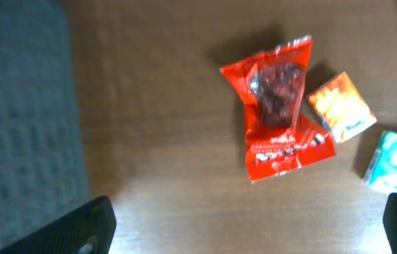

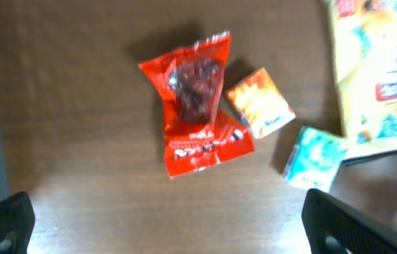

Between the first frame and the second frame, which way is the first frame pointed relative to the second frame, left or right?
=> left
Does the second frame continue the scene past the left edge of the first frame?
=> no
